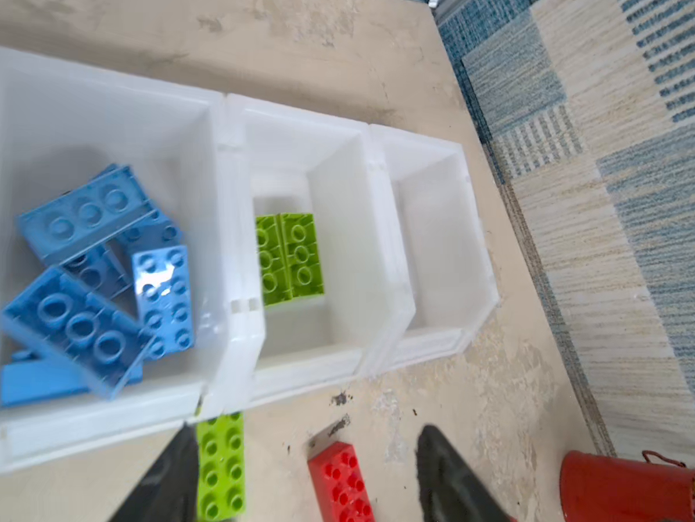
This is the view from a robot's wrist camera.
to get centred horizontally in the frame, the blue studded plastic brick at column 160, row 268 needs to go right.
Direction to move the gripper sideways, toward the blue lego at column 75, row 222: left.
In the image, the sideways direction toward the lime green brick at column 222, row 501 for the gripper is left.
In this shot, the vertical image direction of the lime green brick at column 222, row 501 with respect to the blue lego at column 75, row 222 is down.
